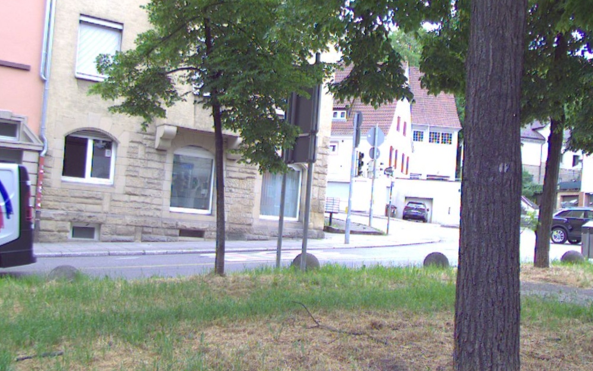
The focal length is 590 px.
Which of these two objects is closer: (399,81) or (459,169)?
(459,169)

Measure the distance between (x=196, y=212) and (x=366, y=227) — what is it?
9386mm

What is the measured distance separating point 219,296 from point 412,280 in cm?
333

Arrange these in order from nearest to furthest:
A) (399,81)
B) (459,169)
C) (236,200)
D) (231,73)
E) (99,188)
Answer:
(459,169) < (399,81) < (231,73) < (99,188) < (236,200)

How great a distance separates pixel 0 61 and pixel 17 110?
52.4 inches

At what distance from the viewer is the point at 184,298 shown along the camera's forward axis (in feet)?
20.4

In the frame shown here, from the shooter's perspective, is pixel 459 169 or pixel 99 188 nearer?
pixel 459 169

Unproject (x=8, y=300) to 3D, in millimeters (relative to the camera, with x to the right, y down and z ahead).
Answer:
(-2979, 1139, 5856)

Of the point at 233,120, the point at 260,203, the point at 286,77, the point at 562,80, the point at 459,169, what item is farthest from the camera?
the point at 260,203

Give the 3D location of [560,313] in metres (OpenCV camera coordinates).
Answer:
(2.82, 1.32, 6.43)

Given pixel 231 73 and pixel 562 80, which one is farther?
pixel 562 80

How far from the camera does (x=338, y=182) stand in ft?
159

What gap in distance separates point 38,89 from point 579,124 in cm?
1368

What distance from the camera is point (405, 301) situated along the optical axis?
645 cm

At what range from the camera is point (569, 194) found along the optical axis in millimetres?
55779

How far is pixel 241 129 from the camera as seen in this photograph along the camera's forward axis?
7954mm

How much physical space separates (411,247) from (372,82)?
12.4 meters

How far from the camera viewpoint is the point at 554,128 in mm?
12278

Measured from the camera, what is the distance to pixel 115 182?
17.6m

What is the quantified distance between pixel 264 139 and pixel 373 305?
2883 mm

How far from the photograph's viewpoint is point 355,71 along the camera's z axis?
20.0 ft

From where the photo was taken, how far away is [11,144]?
16.0m

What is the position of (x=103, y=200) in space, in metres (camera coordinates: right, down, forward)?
(-5.84, 0.45, 17.40)
